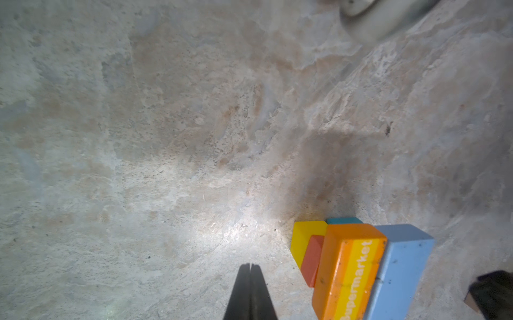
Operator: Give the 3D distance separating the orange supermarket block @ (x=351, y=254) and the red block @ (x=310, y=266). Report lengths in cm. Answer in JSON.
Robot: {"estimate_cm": 3.4}
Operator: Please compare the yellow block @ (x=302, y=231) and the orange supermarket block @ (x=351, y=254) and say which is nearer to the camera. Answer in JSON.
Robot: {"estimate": "orange supermarket block"}
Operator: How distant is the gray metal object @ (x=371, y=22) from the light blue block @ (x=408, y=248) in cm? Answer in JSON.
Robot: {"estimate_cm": 10.8}
